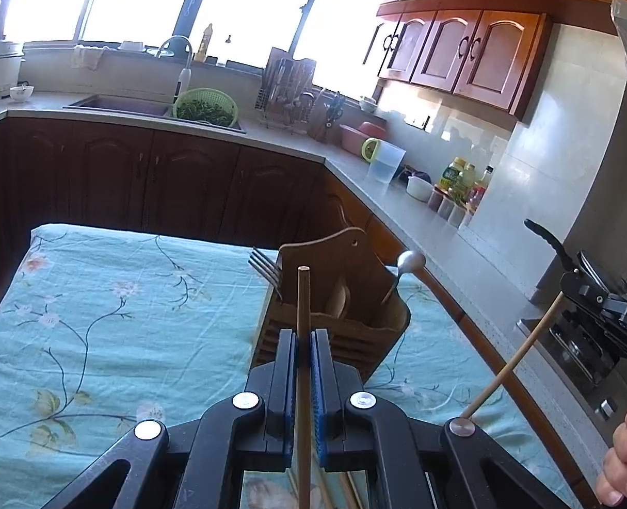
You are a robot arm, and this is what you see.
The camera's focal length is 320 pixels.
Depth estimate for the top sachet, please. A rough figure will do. Can't see any top sachet.
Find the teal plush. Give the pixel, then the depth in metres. Not in frame.
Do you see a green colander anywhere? Yes.
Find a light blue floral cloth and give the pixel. (92, 343)
